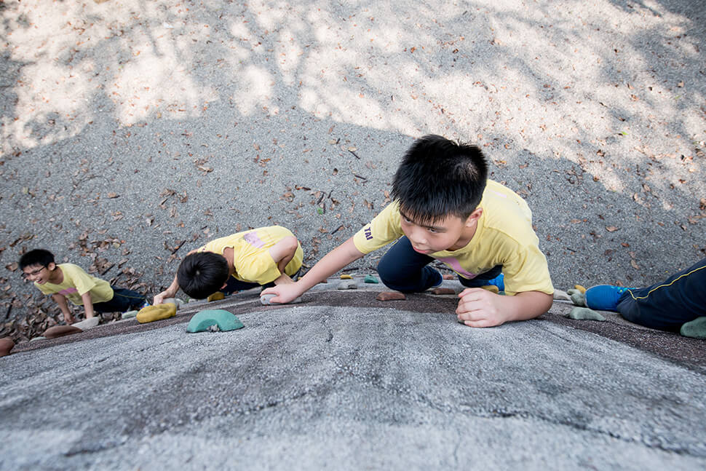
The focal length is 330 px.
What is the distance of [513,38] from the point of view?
21.6 feet

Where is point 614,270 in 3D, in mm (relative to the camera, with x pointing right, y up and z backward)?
(3231, -431, -4086)

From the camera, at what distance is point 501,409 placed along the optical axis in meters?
0.92

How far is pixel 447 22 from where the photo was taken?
6.90 m

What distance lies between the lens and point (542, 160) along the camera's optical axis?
5.12m

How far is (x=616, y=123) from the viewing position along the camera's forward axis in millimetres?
5379

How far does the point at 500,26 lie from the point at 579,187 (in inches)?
161

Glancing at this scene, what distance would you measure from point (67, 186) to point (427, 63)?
654 cm

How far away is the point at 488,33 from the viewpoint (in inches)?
263

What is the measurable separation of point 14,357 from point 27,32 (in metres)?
8.94

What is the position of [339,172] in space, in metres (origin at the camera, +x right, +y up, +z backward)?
(-0.21, 0.99, -5.19)

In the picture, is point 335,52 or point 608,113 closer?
point 608,113

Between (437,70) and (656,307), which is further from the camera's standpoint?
(437,70)

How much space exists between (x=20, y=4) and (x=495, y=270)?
36.7ft

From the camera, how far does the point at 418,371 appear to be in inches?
45.6

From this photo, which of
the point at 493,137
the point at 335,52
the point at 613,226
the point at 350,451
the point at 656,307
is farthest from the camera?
the point at 335,52

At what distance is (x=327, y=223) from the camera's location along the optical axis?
4.69 meters

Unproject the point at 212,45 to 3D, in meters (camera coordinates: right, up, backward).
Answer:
(-2.86, 3.88, -6.77)

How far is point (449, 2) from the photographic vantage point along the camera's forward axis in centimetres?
720

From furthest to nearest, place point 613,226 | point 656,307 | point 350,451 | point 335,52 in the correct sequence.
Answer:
point 335,52 > point 613,226 > point 656,307 > point 350,451

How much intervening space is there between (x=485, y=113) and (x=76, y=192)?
673 cm

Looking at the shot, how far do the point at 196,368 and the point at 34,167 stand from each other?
6.44 meters
